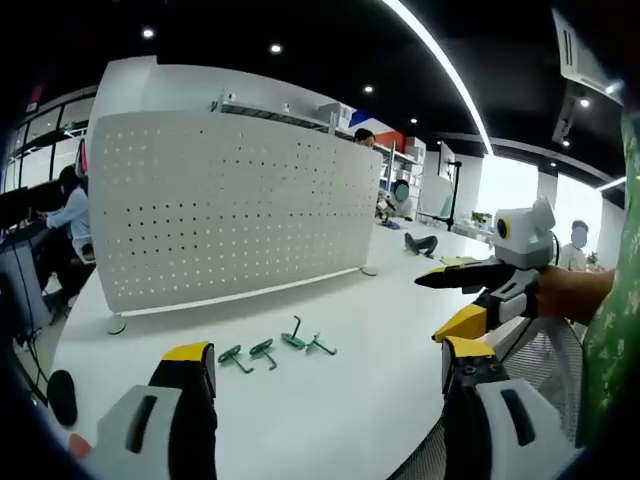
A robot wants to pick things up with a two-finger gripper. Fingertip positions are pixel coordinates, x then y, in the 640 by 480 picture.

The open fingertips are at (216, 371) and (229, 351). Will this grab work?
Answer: No

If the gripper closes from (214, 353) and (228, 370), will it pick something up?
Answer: Yes

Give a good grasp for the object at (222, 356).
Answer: [[224, 348], [243, 364]]

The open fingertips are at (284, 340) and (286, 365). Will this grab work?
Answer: No

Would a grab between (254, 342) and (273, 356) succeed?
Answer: Yes

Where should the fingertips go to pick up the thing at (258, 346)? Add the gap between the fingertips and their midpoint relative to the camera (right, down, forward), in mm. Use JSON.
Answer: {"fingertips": [[243, 342], [279, 356]], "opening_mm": 65, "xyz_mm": [-100, 163, 291]}

